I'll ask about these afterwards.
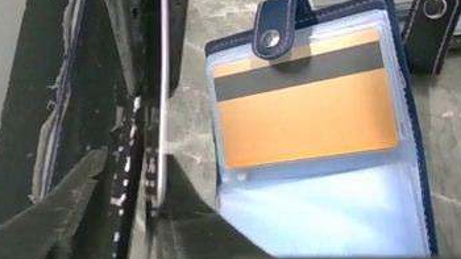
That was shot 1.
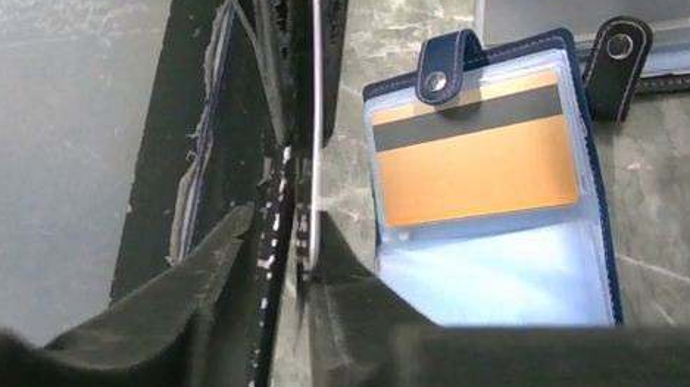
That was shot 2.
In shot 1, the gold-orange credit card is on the right.
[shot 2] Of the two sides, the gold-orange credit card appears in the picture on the right.
